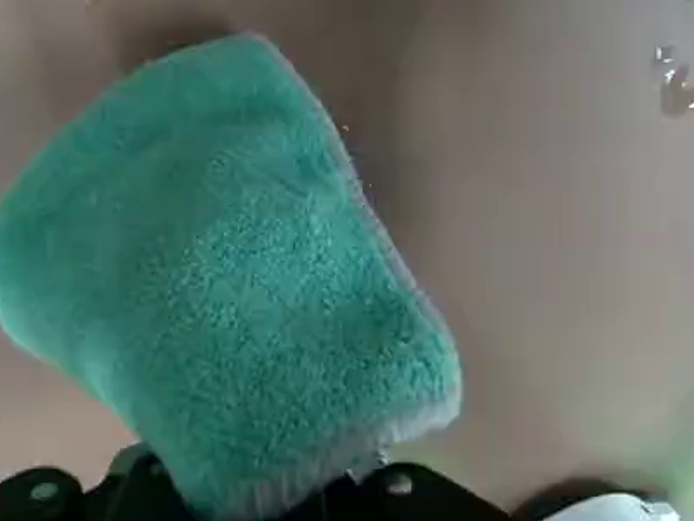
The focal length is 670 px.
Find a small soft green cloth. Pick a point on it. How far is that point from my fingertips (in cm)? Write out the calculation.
Where the fingertips would meet: at (244, 401), depth ≈ 15.6 cm
Small soft green cloth: at (188, 254), depth ≈ 12.6 cm
Forward = object depth - fingertip depth = 12.6 - 15.6 = -3.0 cm
Right of the fingertips ≈ -0.9 cm
Down from the fingertips ≈ -3.8 cm
Distance = √(forward² + right² + down²) = √((-3.0)² + (-0.9)² + (-3.8)²) = 4.9 cm
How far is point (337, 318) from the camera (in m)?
0.11
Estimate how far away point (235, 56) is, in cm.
16.8
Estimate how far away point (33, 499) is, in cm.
10.0
